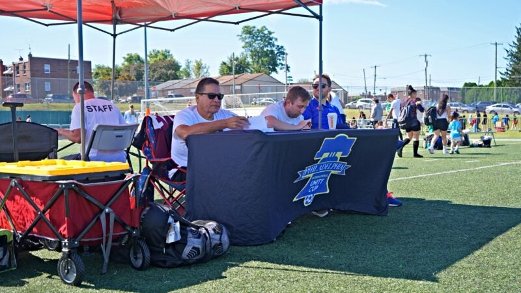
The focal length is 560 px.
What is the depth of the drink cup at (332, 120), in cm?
648.8
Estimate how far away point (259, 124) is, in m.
5.098
